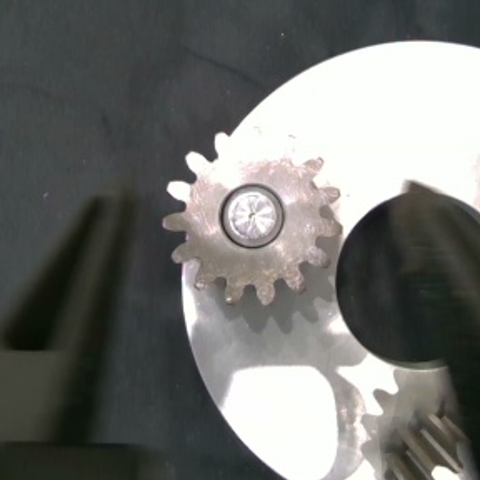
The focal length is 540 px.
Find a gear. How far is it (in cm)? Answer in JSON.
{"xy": [250, 220], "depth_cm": 12.3}
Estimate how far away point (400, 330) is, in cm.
16.2
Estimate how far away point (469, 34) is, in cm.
16.4
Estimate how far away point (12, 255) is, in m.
0.16
